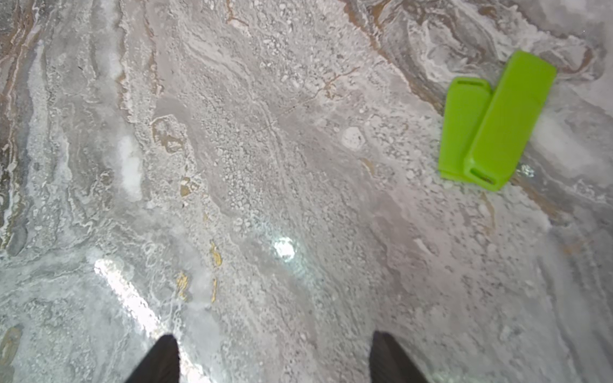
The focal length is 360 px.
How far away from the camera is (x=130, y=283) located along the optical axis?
17.4 centimetres

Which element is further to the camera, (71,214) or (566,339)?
(71,214)

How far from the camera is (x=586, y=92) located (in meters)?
0.165

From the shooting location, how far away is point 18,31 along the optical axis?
19.7 centimetres

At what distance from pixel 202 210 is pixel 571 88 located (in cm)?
17.3

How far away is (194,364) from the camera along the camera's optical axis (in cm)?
16.7

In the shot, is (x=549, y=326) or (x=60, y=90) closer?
(x=549, y=326)

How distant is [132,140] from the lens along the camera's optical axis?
18.2 cm

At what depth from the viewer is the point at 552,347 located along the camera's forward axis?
0.157m

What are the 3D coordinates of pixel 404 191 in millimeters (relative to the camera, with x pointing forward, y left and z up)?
(168, -43, 1)

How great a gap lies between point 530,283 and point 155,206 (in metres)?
0.167

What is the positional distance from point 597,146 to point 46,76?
0.907ft

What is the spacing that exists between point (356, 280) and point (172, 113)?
118 millimetres

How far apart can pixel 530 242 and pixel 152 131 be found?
17.9cm

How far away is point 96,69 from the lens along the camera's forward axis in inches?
7.43

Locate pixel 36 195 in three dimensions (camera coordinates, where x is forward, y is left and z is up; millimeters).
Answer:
(183, 146, -2)

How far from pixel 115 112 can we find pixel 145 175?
39 mm

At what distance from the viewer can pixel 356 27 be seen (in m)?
0.178

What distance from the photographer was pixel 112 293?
0.174 m

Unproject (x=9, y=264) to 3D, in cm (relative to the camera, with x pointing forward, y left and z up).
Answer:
(18.1, 15.7, -3.6)
